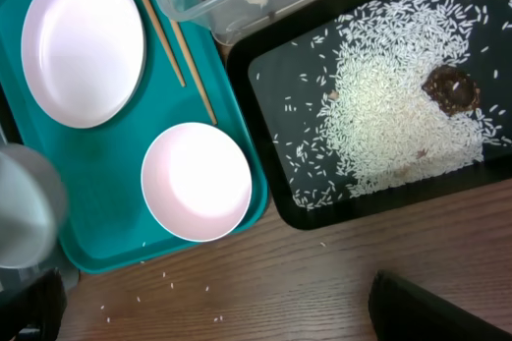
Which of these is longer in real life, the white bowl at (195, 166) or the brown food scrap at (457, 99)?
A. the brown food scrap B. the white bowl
B
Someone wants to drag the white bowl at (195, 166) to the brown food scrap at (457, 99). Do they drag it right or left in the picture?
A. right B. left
A
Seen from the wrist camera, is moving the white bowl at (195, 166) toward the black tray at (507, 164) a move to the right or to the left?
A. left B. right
B
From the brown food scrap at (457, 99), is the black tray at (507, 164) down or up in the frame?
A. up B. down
B
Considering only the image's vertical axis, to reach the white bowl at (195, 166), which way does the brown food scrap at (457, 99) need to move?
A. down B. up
A
